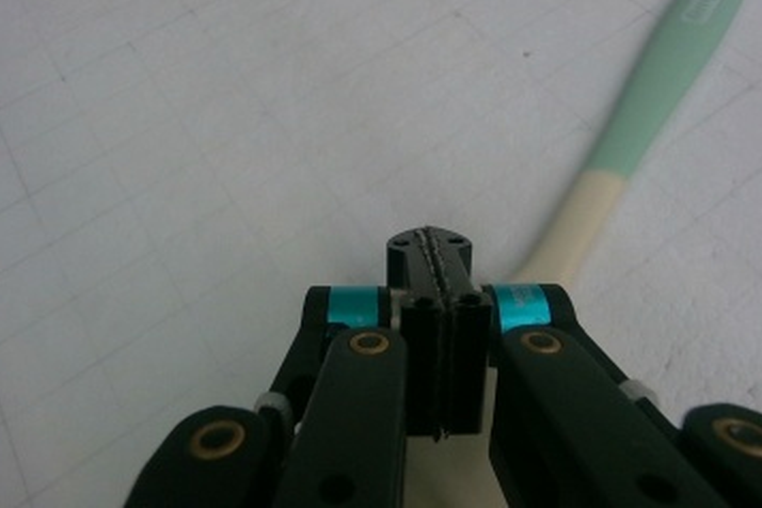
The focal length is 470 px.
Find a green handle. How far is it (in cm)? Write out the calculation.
Position in the image: (684, 41)
Edges: (636, 64), (681, 93)
Size in pixels = √((681 - 636)² + (93 - 64)²) = 54 px
Physical size ≈ 1.5 cm
Distance from the camera = focal length · physical size / size in pixels = 470 · 1.5 / 54 = 13.1 cm
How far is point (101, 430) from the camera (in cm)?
10.4
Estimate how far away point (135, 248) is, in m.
0.124
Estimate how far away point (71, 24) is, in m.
0.161
